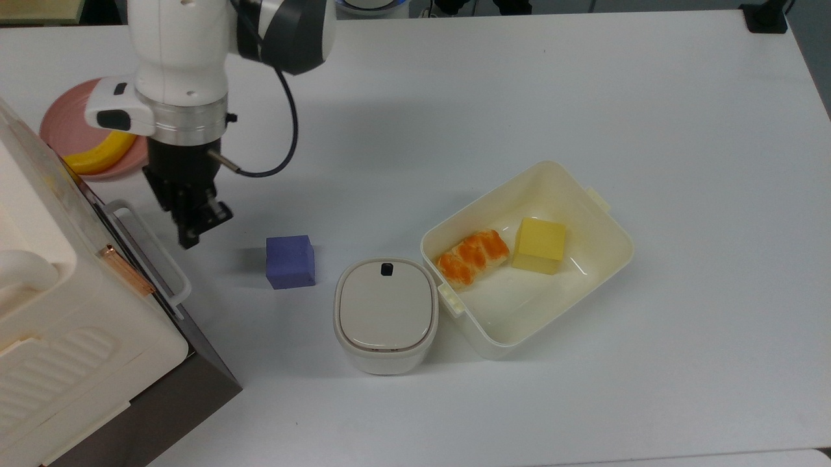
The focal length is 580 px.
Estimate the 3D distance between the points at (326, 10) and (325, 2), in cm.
0.7
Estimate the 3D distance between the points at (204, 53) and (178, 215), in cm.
22.5
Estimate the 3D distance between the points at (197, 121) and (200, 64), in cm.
6.1
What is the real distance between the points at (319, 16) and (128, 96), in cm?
20.0
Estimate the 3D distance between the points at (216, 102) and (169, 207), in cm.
17.6
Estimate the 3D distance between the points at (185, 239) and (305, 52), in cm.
28.4
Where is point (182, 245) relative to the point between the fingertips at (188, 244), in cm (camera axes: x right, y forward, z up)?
-0.2, -1.3, -0.1
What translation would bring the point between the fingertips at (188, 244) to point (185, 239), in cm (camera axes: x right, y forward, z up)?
0.4, -2.0, 0.6
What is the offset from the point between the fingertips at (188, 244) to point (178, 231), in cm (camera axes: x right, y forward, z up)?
-0.2, -2.4, 1.5
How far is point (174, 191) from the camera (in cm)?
66.3
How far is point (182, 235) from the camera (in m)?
0.703
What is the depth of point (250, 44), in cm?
58.3
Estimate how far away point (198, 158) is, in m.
0.600
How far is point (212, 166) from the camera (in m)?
0.623
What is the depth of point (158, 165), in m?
0.604
